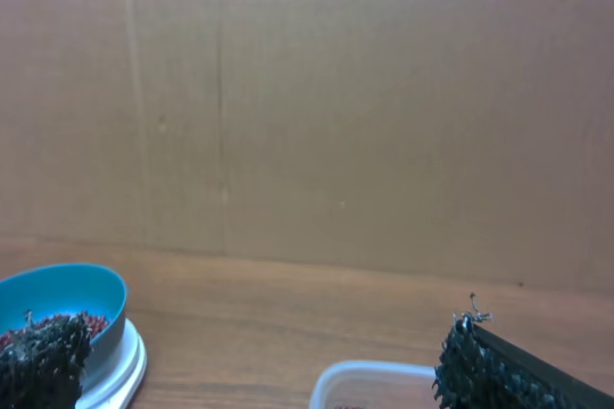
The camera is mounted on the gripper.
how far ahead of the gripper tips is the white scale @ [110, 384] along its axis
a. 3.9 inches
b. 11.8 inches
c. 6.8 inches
c
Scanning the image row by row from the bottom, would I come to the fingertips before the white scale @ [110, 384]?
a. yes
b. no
b
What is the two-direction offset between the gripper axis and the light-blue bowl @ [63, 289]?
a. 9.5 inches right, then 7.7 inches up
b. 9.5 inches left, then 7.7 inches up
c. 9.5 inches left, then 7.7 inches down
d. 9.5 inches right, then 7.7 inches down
c
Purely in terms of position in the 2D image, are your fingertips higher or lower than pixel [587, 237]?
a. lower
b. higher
a
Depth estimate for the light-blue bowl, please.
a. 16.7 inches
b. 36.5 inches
a
